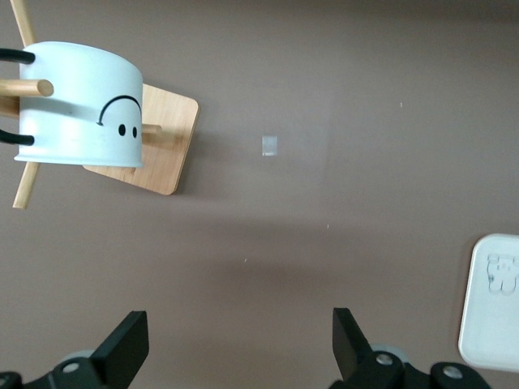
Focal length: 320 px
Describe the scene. A pale cup with a simple face drawn on it hangs on a wooden rack at the upper left. A white object with rounded corners and a small animal drawing is partly visible at the right edge. Two black gripper fingers reach in from the bottom, over a plain brownish-grey surface.
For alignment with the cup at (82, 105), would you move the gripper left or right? left
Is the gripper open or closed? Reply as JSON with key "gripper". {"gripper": "open"}
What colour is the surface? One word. Brown
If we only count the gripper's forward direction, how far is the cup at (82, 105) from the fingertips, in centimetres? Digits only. 7.2
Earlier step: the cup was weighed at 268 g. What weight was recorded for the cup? The cup's recorded weight was 268 g.
